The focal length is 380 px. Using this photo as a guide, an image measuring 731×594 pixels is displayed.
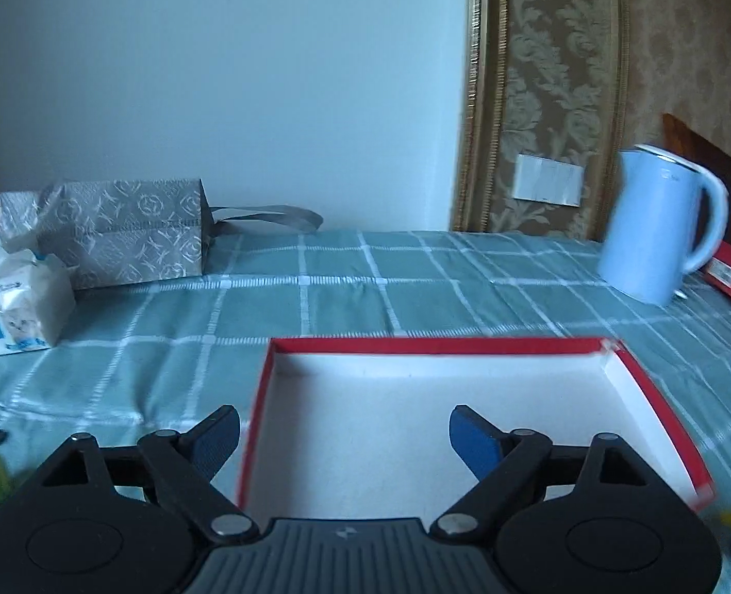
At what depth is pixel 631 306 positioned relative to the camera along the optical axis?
18.38 inches

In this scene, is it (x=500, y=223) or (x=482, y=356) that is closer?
(x=482, y=356)

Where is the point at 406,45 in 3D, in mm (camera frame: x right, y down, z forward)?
(78, -448, 577)

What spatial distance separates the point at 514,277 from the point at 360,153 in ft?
1.151

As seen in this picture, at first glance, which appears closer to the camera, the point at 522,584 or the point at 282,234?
the point at 522,584

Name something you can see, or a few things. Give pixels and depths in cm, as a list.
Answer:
- tablecloth (350, 294): 42.3 cm

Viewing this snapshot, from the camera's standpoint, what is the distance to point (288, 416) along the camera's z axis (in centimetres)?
25.8

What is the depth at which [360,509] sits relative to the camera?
0.200m

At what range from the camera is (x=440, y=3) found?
21.33 inches

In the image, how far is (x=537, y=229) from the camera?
0.750 meters

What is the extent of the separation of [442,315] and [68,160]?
2.375 ft

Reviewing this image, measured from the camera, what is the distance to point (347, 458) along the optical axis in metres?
0.232

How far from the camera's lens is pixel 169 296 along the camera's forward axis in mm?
390

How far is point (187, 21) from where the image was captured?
1.603 ft

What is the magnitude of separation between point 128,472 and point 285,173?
2.106ft

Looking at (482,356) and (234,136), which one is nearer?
(482,356)

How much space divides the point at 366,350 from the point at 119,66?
66.6cm

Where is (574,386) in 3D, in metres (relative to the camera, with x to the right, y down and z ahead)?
(0.188, 0.077, 0.303)
